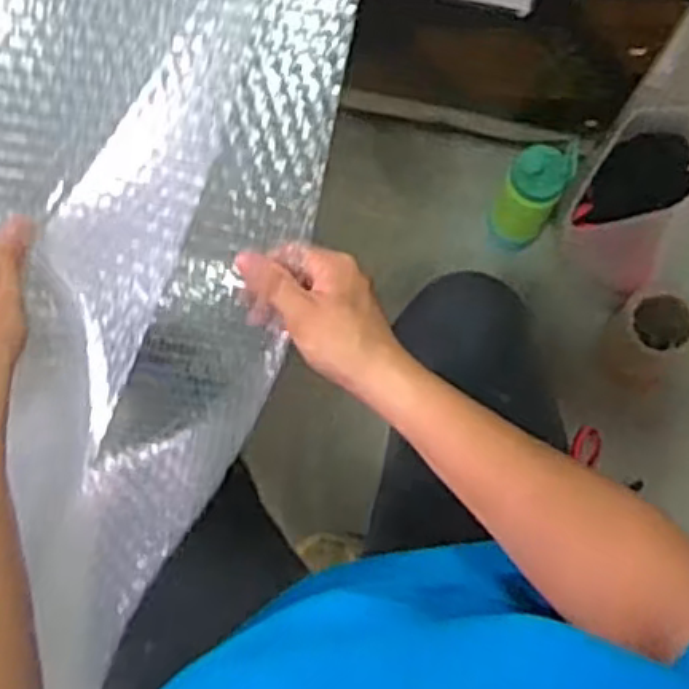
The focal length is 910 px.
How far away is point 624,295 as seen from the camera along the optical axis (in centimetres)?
117.5

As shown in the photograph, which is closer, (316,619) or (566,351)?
(316,619)

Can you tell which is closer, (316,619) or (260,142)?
(316,619)

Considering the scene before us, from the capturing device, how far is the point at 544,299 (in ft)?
4.172

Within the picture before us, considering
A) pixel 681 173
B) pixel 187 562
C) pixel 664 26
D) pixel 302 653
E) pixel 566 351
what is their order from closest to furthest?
pixel 302 653, pixel 187 562, pixel 664 26, pixel 681 173, pixel 566 351

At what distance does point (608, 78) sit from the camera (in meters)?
0.993

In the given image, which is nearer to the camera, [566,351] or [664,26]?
[664,26]

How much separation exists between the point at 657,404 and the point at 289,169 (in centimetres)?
81.4

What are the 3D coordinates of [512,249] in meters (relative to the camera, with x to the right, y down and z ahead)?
(0.239, -0.135, 1.291)

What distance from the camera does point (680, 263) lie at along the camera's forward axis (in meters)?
1.193

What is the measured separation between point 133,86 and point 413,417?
0.252 metres

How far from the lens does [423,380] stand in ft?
1.678

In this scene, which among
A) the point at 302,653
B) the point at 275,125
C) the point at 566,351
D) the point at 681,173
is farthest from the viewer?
the point at 566,351

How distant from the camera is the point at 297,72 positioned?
0.518 meters

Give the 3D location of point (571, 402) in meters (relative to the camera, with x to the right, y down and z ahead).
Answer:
(0.312, 0.079, 1.261)

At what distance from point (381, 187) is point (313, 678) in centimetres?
95.8

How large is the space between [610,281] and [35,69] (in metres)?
0.852

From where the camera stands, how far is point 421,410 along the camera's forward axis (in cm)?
50.7

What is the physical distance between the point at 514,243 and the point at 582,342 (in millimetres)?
170

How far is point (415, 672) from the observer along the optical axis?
15.31 inches

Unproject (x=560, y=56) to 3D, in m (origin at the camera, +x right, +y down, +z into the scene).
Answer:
(0.237, -0.316, 0.984)

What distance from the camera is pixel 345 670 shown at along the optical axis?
0.404 metres

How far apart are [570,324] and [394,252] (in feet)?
0.875
